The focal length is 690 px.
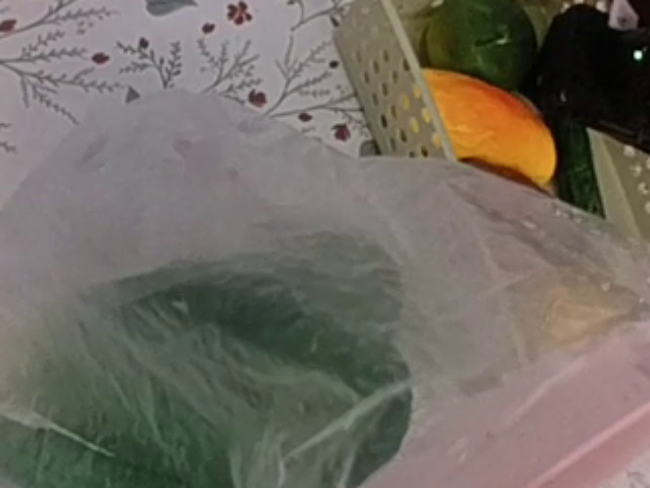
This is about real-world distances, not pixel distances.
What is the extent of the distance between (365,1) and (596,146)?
0.725 feet

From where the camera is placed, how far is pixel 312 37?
43.3 cm

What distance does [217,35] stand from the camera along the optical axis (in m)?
0.411

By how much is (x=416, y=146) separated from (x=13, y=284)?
0.228 meters

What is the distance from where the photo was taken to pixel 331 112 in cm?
42.5

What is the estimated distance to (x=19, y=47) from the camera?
0.367 m

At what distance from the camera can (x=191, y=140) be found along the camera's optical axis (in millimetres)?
384

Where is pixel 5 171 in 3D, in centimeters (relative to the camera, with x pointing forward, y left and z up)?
(35.0, 17.5, 4.2)

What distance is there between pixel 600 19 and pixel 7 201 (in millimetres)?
357

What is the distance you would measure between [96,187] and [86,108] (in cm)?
5.1

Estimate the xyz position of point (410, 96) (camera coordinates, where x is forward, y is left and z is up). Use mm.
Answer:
(369, -46, 81)

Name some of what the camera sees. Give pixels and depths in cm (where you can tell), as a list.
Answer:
- basket (389, 37): 36.7 cm
- pink-tinted zipper (612, 422)

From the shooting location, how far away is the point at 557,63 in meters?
0.387

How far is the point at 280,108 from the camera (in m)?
0.412

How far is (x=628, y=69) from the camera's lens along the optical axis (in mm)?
352
